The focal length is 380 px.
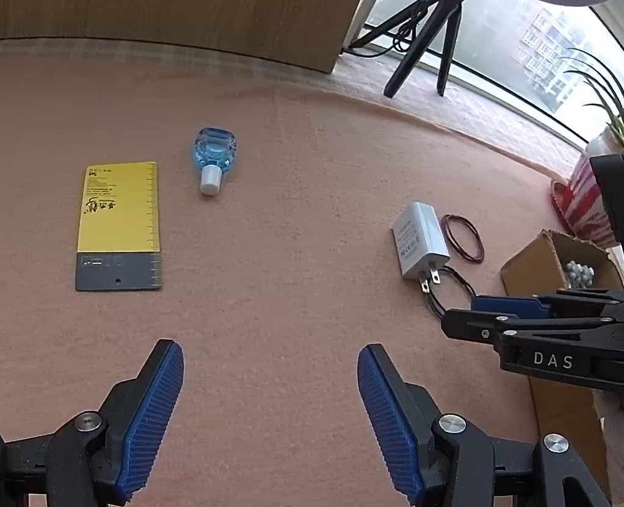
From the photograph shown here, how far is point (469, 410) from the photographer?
23.6cm

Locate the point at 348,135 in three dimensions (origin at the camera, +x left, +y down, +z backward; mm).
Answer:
(-37, -113, -351)

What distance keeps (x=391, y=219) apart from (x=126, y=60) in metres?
0.292

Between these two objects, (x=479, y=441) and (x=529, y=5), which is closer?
(x=479, y=441)

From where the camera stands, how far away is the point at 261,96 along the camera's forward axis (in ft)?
1.091

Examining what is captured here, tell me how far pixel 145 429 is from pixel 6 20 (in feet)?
1.438

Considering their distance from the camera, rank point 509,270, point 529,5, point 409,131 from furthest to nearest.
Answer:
point 529,5, point 409,131, point 509,270

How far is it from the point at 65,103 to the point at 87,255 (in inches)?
6.03

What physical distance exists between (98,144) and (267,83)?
18.3 cm

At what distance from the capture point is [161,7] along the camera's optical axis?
0.997 ft

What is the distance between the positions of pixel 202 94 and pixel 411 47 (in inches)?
11.02

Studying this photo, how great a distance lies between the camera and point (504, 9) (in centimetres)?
51.0

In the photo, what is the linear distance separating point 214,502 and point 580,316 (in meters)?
0.242

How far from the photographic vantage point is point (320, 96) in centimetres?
36.7

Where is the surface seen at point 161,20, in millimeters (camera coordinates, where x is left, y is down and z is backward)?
(151, -246, -315)

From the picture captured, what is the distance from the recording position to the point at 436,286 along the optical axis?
0.287 meters

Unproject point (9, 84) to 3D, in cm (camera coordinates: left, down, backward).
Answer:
(26.4, -15.2, -22.7)

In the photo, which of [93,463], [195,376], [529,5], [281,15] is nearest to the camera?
[93,463]

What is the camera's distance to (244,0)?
0.325 metres

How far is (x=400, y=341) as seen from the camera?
24.5cm

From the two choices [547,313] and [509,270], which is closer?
[547,313]

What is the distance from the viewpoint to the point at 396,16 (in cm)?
43.2

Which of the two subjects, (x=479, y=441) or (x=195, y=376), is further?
(x=195, y=376)
